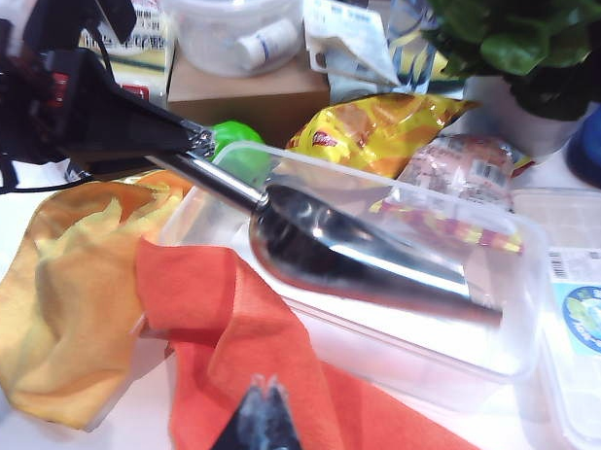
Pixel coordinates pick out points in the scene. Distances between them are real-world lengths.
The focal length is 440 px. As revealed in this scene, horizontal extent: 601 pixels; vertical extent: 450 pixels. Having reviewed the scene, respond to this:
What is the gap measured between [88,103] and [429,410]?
329 millimetres

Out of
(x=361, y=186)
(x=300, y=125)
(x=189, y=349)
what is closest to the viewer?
(x=189, y=349)

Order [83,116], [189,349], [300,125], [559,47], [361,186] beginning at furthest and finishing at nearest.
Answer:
[300,125] > [361,186] > [189,349] > [559,47] > [83,116]

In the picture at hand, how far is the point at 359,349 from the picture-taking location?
32.8cm

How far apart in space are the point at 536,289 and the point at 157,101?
41.9cm

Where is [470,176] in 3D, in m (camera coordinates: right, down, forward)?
(0.156, -0.045, 0.407)

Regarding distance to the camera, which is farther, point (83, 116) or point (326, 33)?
point (326, 33)

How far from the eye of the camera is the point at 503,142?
0.47 metres

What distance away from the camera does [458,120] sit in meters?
0.47

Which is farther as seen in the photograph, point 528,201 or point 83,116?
point 528,201

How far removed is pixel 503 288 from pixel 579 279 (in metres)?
0.06

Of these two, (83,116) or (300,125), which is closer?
(83,116)

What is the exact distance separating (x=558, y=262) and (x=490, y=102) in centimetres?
16.9

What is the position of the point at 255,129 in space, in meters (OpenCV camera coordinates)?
(-0.052, -0.109, 0.506)

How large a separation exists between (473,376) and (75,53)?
0.32m

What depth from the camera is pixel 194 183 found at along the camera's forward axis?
287mm

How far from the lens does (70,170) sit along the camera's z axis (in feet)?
1.68

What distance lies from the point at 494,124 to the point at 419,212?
13.9cm

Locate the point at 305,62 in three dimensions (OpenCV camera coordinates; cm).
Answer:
(0.6, -18.4, 50.2)

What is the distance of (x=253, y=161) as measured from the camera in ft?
1.38

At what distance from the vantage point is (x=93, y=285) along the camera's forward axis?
1.108 feet

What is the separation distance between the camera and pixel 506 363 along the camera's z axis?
0.38 metres

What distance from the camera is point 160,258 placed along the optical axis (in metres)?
0.32
